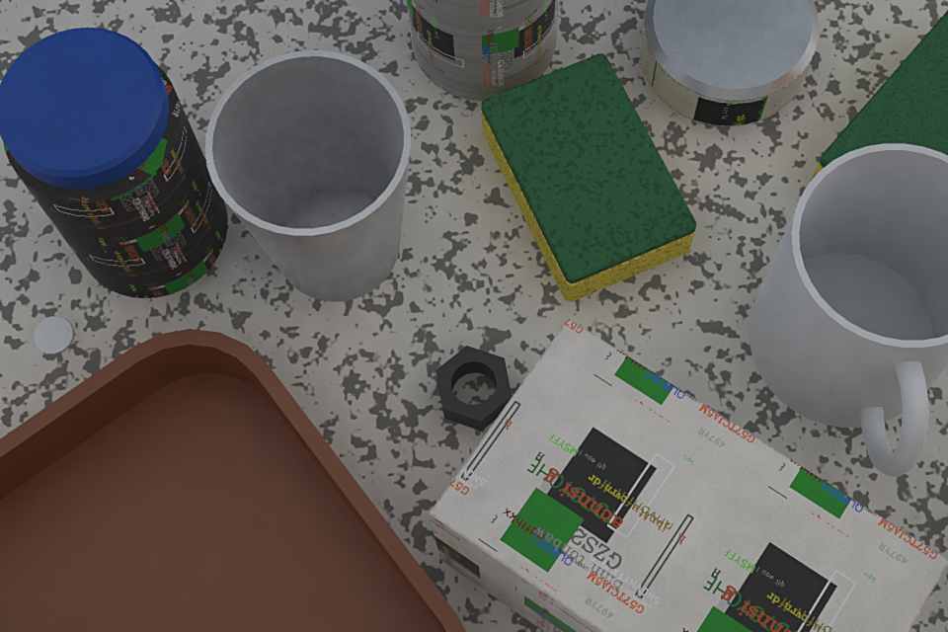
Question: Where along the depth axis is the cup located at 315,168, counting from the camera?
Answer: Depth: 70.3 centimeters.

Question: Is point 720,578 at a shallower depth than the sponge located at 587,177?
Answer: Yes.

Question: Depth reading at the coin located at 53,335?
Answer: 70.3 centimeters.

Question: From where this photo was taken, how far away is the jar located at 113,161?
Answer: It's roughly 58.5 centimeters from the lens.

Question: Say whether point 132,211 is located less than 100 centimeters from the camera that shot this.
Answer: Yes.

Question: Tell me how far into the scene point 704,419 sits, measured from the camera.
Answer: About 58.2 centimeters.

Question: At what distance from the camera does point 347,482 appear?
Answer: Close to 63.1 centimeters.

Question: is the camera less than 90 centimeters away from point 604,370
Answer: Yes.

